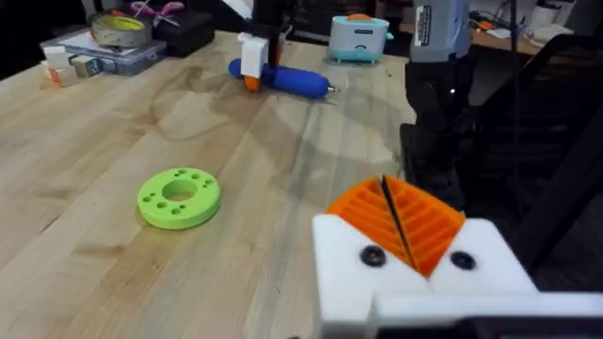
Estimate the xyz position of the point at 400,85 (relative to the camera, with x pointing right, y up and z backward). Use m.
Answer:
(0.220, 0.190, -0.742)

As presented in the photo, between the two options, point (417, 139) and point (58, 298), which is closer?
point (58, 298)

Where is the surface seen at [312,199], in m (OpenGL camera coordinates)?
(0.017, -0.032, -0.420)

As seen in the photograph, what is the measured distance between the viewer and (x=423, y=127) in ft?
1.499

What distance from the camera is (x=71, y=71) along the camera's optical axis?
1.957ft

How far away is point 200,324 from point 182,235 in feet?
0.337

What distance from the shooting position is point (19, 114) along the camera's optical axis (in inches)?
20.37

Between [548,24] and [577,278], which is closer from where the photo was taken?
[577,278]

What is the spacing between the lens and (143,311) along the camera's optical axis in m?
0.289

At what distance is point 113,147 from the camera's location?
0.470 meters

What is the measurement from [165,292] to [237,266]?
6.8 cm

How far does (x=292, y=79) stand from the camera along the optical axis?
2.072 feet

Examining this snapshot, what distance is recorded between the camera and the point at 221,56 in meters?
0.780

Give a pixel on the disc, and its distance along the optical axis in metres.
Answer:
(180, 199), 0.397 metres

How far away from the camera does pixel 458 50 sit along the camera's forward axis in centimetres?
40.2

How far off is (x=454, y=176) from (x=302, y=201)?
21.7 centimetres

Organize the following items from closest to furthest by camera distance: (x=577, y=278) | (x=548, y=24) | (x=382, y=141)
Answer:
1. (x=382, y=141)
2. (x=577, y=278)
3. (x=548, y=24)

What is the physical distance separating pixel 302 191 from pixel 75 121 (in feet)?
1.193
